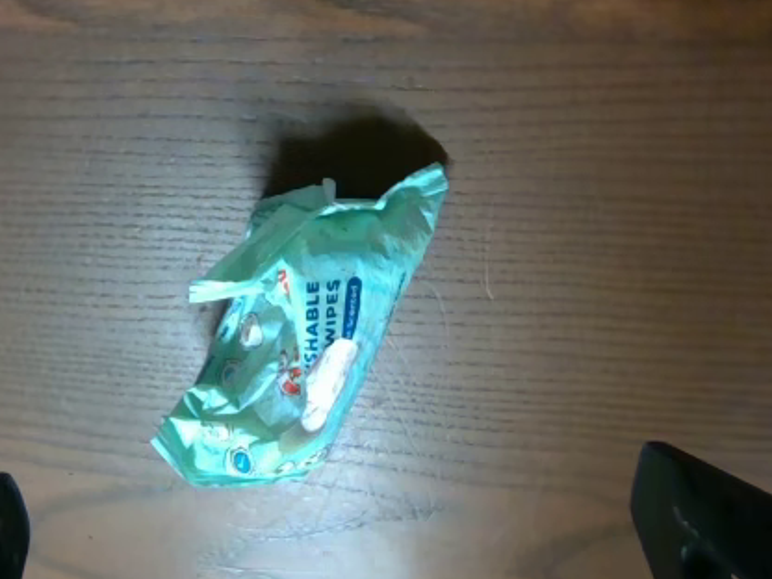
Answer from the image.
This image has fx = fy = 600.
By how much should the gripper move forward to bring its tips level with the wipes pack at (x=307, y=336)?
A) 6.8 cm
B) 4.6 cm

A

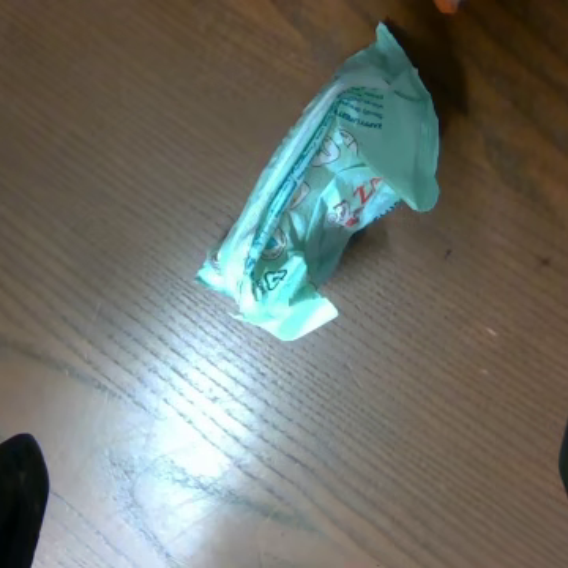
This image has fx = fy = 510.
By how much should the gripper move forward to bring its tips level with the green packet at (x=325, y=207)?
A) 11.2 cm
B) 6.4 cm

A

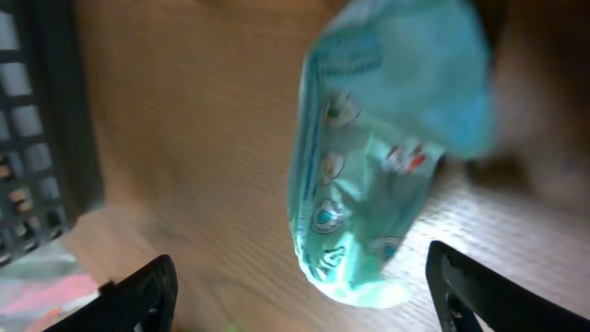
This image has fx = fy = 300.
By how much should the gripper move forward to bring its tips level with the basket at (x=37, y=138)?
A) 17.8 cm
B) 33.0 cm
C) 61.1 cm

A

